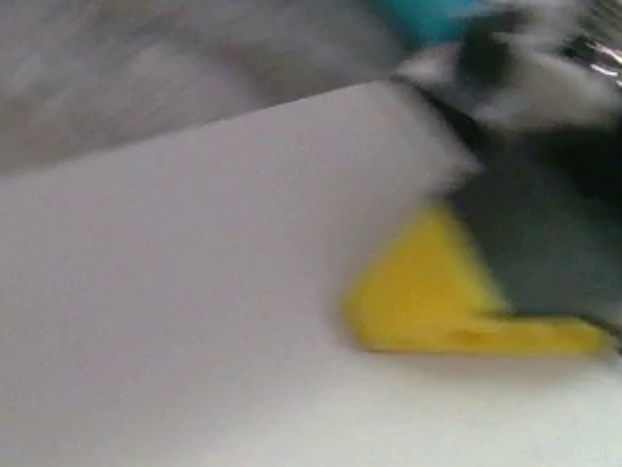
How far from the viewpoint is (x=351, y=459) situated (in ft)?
0.65

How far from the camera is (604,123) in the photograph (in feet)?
0.77

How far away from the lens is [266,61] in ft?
1.16

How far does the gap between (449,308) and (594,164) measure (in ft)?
0.21

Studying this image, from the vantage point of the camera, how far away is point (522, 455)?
218mm

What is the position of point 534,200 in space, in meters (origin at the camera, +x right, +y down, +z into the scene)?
(0.057, -0.008, 0.216)

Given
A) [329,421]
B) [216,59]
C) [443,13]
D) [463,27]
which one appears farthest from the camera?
[443,13]

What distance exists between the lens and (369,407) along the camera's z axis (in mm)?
209

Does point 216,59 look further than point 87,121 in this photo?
Yes

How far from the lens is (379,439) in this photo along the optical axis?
20.5 cm

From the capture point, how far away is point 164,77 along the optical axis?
1.036ft

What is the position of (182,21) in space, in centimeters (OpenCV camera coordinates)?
(-5.4, -8.9, 33.2)

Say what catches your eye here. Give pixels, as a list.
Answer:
- box [149, 345]

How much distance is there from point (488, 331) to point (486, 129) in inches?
3.60

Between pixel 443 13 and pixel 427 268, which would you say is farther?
pixel 443 13

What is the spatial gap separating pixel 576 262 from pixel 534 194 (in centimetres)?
2.2

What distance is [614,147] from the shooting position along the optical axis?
22.9 centimetres

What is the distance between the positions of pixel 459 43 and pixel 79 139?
135mm
